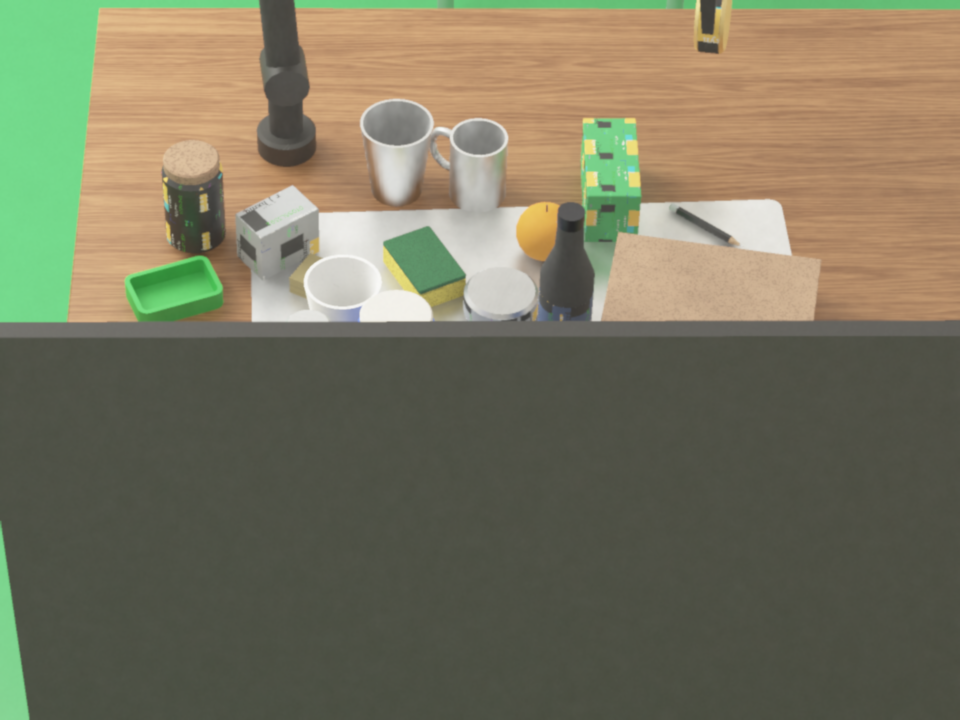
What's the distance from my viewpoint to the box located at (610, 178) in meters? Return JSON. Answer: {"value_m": 3.38}
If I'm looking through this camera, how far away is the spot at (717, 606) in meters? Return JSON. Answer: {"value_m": 2.92}
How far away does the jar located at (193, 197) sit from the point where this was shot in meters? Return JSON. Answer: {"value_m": 3.31}
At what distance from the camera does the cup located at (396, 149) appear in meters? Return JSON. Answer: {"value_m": 3.36}
